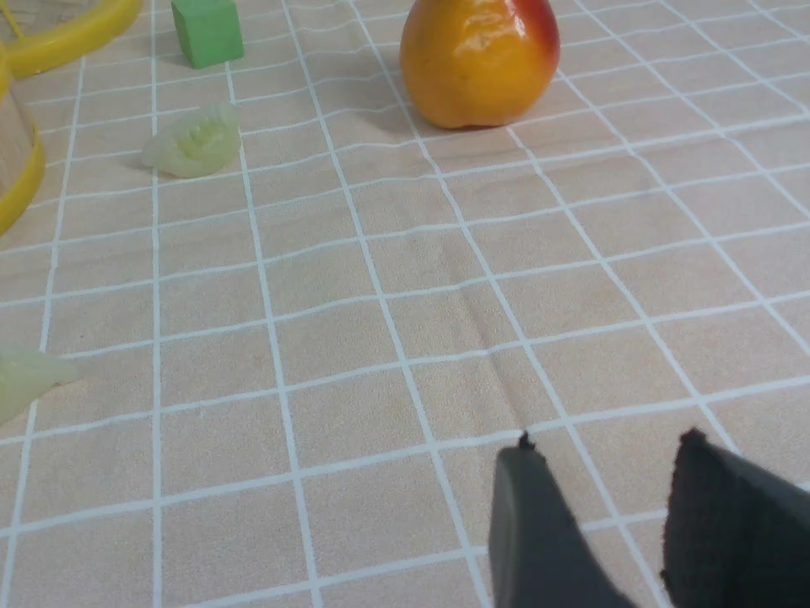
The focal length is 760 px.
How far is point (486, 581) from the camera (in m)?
0.229
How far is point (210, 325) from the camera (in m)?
0.324
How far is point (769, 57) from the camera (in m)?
0.436
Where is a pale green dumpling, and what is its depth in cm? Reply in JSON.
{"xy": [192, 146], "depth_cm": 40.7}
